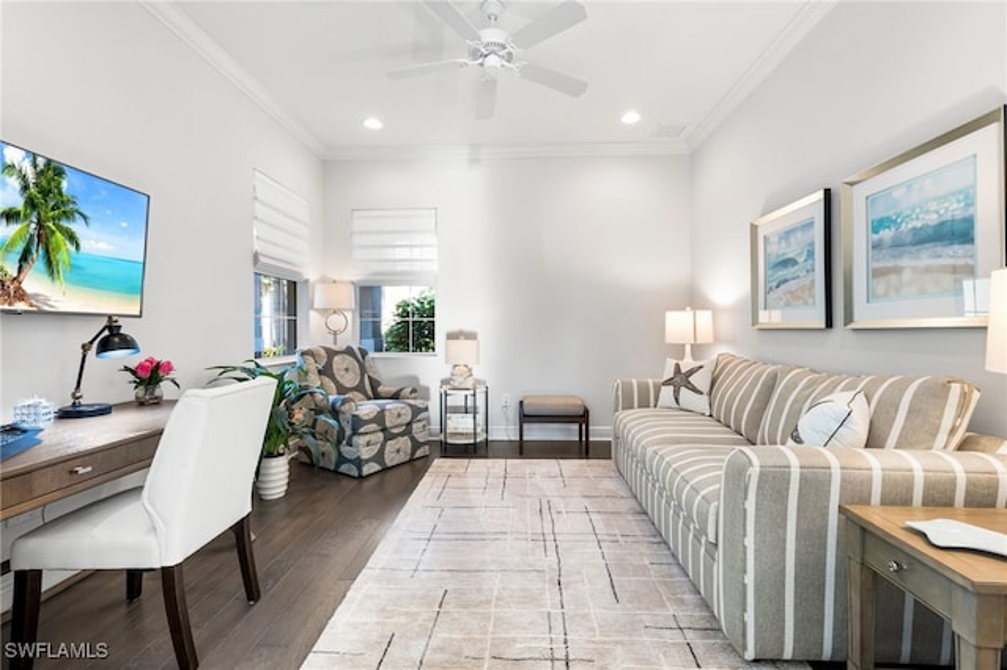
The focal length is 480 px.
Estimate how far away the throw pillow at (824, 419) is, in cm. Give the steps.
Edge pixels: (792, 429), (869, 429)
Physical size ≈ 29.7 cm
Apparent size = 869 - 792 = 77 px
Depth = focal length × physical size / apparent size = 480 × 29.7 / 77 = 185.1 cm
